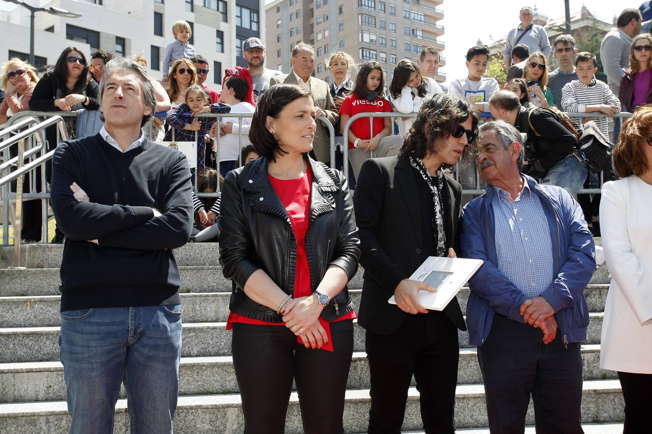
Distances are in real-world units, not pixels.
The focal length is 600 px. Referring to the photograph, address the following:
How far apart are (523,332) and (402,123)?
4.27 m

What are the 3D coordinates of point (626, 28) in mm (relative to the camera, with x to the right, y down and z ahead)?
(4309, -2710, 8547)

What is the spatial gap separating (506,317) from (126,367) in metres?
1.85

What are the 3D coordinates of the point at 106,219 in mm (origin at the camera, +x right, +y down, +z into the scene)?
(-923, 11, 2512)

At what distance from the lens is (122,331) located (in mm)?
2523

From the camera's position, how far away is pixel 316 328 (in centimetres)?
248

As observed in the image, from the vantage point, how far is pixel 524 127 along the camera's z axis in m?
5.74

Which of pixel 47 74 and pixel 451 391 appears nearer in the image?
pixel 451 391

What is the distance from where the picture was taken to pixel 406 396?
3.04 m

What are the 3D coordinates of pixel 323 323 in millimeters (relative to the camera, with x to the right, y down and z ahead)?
(-11, 458, 2564)

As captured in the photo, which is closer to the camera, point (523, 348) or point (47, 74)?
point (523, 348)

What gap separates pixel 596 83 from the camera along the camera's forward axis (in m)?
7.54

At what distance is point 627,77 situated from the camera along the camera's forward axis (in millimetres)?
7531

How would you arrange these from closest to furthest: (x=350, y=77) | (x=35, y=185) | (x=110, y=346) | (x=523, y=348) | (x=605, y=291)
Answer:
(x=110, y=346) < (x=523, y=348) < (x=605, y=291) < (x=35, y=185) < (x=350, y=77)

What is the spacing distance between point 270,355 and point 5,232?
13.5ft

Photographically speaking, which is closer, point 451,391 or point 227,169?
point 451,391

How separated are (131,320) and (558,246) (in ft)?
7.03

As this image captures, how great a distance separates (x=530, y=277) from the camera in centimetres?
309

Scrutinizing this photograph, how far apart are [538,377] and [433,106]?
58.6 inches

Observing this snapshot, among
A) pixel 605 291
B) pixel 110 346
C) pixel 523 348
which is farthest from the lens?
pixel 605 291

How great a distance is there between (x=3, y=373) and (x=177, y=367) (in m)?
1.79

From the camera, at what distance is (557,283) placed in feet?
9.77

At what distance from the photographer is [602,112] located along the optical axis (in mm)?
7023
